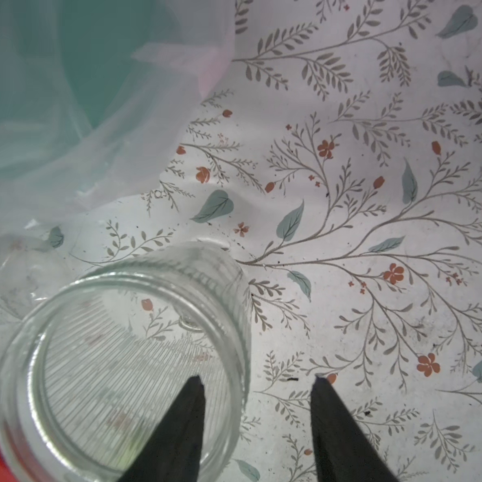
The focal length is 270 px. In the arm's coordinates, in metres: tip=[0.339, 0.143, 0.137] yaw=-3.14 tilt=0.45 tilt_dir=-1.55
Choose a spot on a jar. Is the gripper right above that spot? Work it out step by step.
Jar: pixel (147, 324)
Going straight down, the gripper lands at: (260, 304)
Error right in the image ≈ -0.089 m
Error up in the image ≈ -0.015 m
Image right, in the arm's axes = (cos(yaw), sin(yaw)) = (cos(-3.14), sin(-3.14)) = (-1.000, -0.002)
Image up, in the arm's axes = (-sin(yaw), cos(yaw)) = (0.002, -1.000)
Move = error right × image right + error up × image up = -0.089 × (-1.000, -0.002) + (-0.015) × (0.002, -1.000) = (0.089, 0.015) m
Goal = tip + move = (0.339, 0.143) + (0.089, 0.015) = (0.428, 0.158) m
Distance to move = √(0.089² + 0.015²) = 0.090 m
Lined up (within 0.02 m)? 0.090 ≥ 0.02, so no
